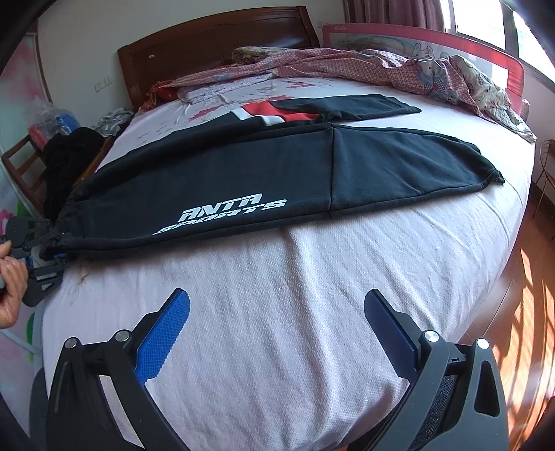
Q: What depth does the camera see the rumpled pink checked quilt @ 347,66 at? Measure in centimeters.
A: approx. 64.5 centimeters
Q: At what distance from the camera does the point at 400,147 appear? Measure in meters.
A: approx. 0.255 meters
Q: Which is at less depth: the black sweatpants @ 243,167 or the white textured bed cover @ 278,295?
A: the white textured bed cover
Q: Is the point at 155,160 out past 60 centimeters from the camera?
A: no
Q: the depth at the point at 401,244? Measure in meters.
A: approx. 0.169 meters
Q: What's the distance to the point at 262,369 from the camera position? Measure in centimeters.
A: approx. 12.3 centimeters
